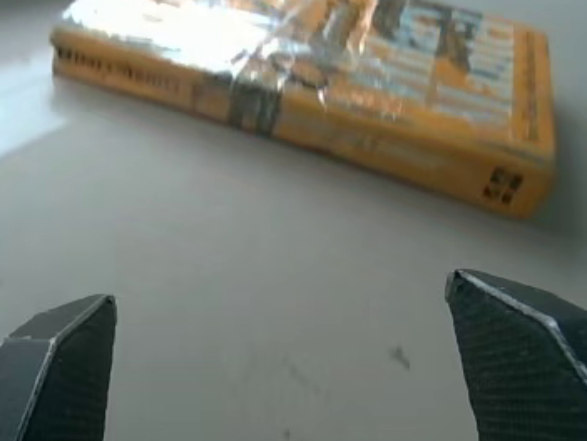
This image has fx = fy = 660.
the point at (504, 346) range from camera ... 0.087m.
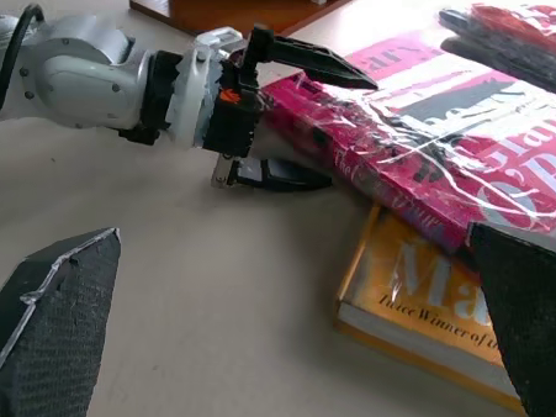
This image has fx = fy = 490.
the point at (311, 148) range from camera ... 0.345m.
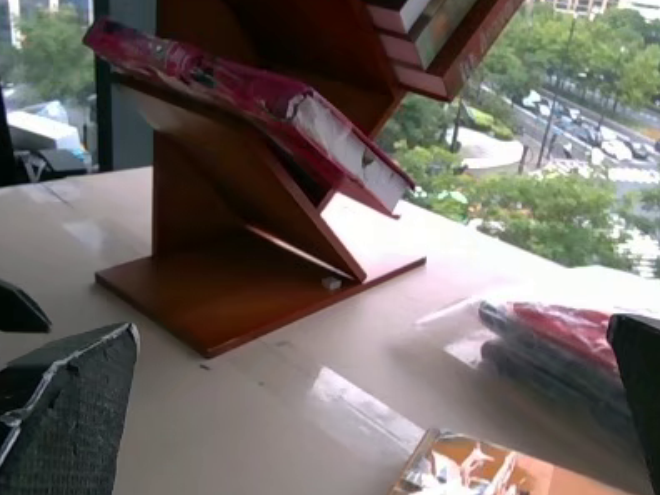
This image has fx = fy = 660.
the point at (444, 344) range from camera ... 0.529m.
